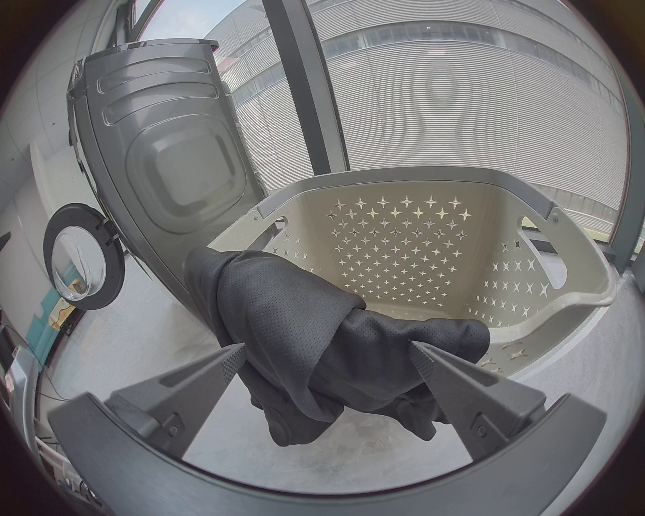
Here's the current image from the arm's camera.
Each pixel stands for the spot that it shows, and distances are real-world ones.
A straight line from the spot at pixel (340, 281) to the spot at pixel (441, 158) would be 53.9 centimeters long.
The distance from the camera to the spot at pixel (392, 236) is 31.5 centimeters.
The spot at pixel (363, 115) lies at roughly 48.7 centimeters from the camera.
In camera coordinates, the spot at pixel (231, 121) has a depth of 37.6 centimeters.
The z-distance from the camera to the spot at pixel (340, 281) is 43.7 centimeters.
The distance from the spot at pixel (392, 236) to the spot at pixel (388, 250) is 3.5 centimeters.
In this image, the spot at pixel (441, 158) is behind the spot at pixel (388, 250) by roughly 13.7 centimeters.
